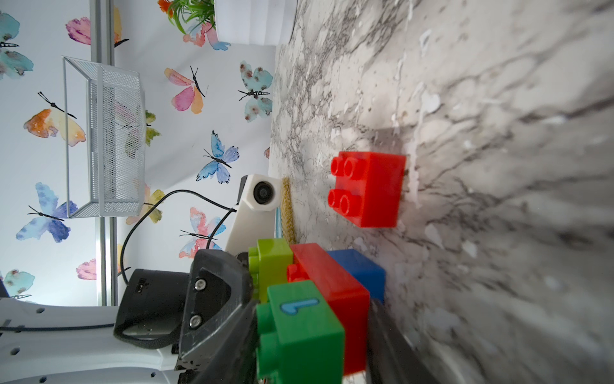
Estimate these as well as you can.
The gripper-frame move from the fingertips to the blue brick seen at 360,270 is 2.5 centimetres right, 0.8 centimetres up and 1.6 centimetres forward.
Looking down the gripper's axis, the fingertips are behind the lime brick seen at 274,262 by 2.7 centimetres.
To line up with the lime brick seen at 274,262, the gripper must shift left.
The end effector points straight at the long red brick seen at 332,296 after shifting 0.8 centimetres right and 1.8 centimetres up.
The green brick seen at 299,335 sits 3.5 centimetres from the gripper's fingertips.
